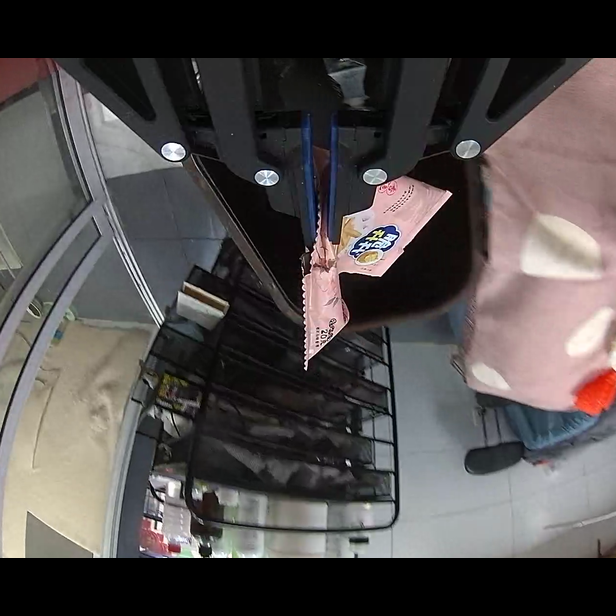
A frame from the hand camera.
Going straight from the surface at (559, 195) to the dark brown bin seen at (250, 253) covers 249 mm.
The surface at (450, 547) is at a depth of 826 mm.
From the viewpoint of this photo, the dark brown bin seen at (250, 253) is 265 mm away.
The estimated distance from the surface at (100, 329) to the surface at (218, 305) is 1455 mm.
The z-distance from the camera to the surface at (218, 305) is 511 mm.
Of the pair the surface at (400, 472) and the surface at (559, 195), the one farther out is the surface at (400, 472).
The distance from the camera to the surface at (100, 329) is 1475 mm.
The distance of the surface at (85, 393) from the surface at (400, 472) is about 1585 mm.
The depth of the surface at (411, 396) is 1284 mm.
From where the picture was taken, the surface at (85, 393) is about 1220 mm away.
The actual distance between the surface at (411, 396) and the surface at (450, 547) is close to 741 mm.
